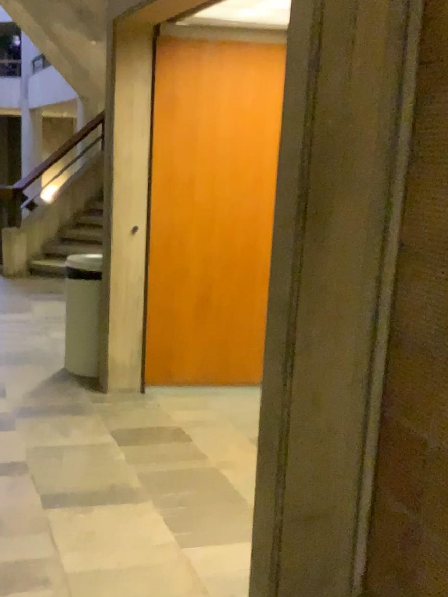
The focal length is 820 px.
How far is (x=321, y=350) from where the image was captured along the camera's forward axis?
240cm

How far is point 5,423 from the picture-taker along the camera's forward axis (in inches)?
159

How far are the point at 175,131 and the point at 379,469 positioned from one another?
2626 millimetres

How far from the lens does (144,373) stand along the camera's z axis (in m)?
4.79

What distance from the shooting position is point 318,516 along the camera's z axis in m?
2.51

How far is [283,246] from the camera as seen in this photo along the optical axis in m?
2.34

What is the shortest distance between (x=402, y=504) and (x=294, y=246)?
0.82m

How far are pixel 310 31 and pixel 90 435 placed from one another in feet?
7.95

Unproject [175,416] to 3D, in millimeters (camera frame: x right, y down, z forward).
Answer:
(-260, 629, 4368)

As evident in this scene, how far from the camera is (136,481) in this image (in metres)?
3.51

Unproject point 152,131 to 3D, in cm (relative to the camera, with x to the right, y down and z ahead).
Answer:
(-40, -93, 457)

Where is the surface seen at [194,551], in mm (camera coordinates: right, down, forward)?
(-106, 914, 2953)

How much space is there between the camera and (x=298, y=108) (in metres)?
2.23

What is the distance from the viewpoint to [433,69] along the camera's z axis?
7.44 ft

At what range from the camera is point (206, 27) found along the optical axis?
14.7 feet

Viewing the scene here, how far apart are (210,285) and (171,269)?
0.25 meters
